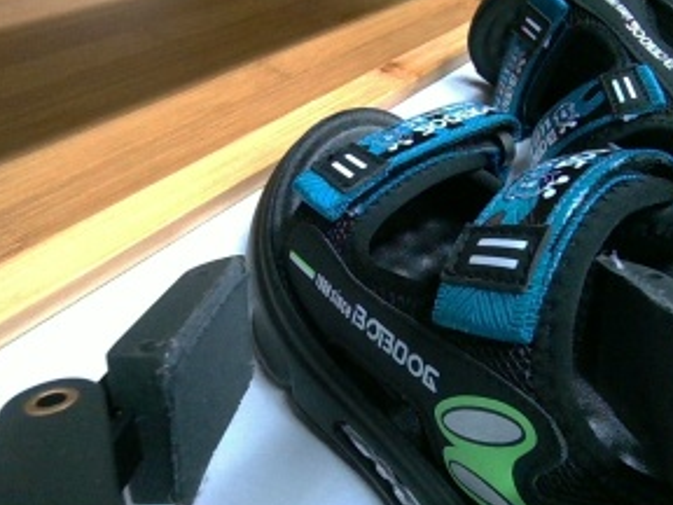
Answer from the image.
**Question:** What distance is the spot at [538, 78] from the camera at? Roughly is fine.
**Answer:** Approximately 215 millimetres.

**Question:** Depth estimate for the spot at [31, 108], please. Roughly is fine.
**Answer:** The depth is 217 millimetres.

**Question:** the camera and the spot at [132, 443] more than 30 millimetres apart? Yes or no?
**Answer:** Yes

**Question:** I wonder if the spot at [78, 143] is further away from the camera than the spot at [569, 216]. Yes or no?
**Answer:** Yes

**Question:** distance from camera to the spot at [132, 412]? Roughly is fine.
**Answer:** Depth: 69 millimetres.

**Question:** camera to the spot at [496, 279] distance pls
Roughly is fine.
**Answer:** Depth: 76 millimetres.

